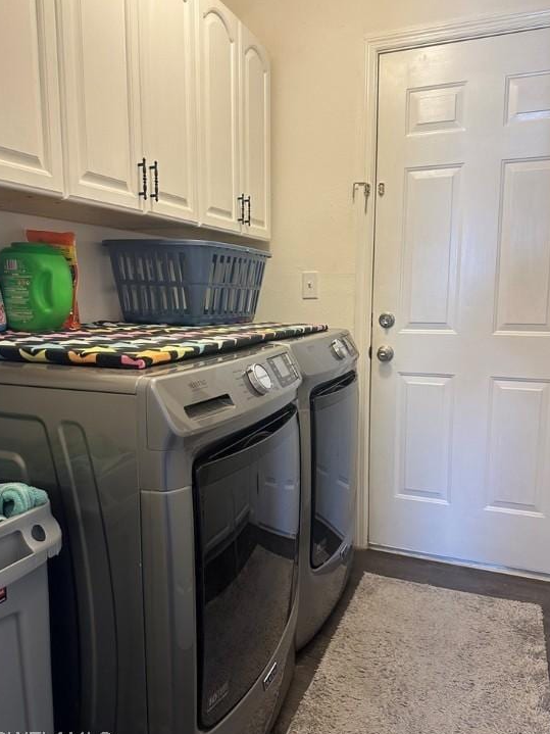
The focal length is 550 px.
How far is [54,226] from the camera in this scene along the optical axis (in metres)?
1.74

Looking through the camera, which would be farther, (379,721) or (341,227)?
(341,227)

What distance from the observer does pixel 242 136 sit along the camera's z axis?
7.11 feet

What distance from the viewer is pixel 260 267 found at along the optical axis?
2157mm

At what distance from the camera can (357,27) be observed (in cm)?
225

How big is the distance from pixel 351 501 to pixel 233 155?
4.55ft

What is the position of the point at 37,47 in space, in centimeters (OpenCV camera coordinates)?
(-54, -72, 125)

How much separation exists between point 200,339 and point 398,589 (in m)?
1.40

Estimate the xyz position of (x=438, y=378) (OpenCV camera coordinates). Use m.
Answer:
(0.68, 0.05, 2.29)

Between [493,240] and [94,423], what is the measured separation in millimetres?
1777

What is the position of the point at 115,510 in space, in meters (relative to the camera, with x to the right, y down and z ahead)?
(-0.27, 0.25, 0.95)

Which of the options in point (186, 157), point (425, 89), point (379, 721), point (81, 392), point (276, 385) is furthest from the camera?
point (425, 89)

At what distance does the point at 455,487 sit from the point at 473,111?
1.51 m

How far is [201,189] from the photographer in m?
1.92

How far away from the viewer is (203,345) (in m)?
1.19

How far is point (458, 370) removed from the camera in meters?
2.25

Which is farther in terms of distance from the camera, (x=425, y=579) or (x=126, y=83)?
(x=425, y=579)

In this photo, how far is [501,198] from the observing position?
6.96 feet

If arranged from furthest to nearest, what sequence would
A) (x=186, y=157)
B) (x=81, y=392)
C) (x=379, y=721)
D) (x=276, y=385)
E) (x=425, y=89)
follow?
(x=425, y=89)
(x=186, y=157)
(x=379, y=721)
(x=276, y=385)
(x=81, y=392)

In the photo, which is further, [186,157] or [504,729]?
[186,157]

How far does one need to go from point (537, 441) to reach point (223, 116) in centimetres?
173

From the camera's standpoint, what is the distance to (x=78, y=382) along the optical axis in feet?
3.16

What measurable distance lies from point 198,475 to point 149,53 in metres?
1.31
